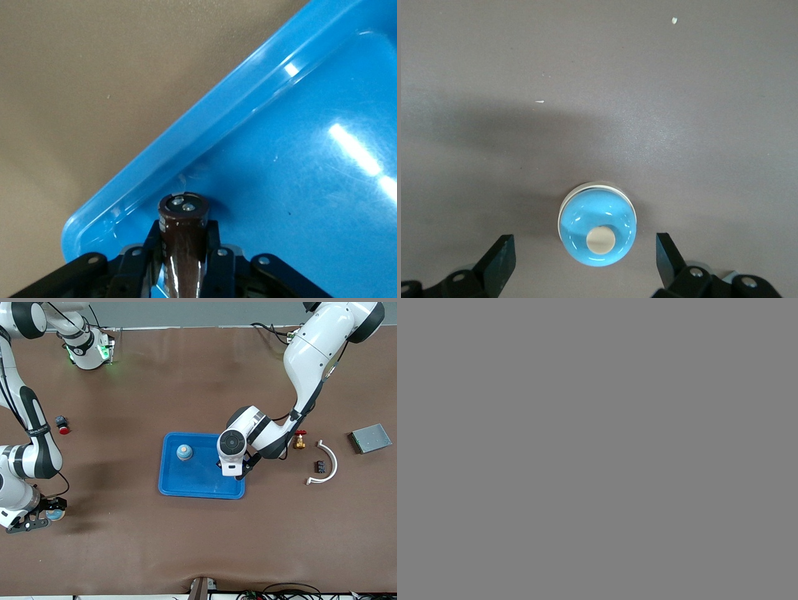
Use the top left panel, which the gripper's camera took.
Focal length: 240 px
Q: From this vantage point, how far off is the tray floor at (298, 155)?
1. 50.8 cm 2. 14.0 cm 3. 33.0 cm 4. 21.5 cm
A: 2.
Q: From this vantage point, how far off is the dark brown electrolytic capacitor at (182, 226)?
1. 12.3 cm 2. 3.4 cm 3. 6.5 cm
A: 1.
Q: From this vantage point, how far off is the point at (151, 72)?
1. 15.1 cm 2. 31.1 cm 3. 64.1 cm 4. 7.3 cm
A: 1.
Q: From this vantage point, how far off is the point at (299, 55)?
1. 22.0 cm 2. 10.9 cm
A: 2.
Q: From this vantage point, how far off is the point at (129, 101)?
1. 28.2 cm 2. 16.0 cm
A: 2.
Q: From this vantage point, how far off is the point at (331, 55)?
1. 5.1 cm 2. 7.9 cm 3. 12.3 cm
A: 3.
